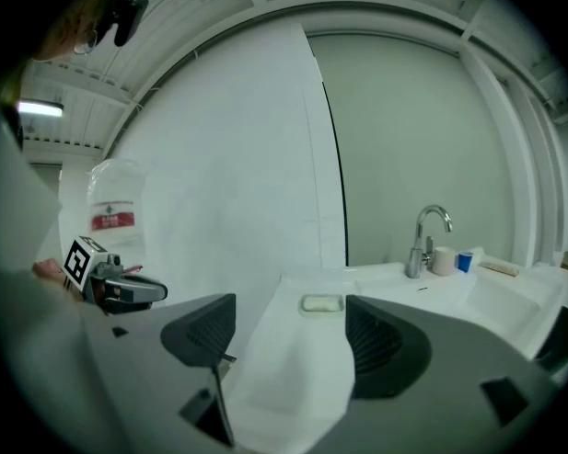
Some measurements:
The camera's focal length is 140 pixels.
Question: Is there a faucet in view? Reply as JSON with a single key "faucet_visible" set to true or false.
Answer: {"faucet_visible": true}

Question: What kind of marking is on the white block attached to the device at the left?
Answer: A black-and-white square marker

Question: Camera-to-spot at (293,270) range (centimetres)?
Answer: Roughly 55.2 centimeters

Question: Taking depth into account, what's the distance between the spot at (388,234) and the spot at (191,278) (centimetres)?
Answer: Roughly 109.7 centimeters

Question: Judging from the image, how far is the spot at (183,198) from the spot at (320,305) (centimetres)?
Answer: Roughly 84.7 centimeters

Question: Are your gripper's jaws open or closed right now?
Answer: Open

